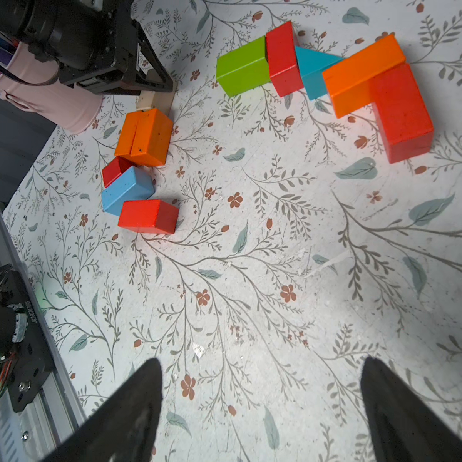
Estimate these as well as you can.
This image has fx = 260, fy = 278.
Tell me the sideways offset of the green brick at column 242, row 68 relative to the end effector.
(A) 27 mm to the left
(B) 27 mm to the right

(A)

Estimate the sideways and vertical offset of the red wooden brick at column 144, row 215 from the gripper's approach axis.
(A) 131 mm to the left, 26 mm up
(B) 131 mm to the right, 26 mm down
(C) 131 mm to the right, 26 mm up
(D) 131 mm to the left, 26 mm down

(D)

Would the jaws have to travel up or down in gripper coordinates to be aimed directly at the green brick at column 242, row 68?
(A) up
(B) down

(A)

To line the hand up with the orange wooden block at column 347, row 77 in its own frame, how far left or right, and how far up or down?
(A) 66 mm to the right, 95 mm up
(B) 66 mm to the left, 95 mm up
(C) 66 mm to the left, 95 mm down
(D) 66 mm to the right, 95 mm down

(A)

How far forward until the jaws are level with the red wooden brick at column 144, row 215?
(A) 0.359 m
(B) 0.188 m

(B)

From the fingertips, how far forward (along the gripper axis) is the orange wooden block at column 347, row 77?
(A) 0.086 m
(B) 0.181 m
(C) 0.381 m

(B)

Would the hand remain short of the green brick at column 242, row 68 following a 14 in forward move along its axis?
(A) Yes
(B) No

(B)

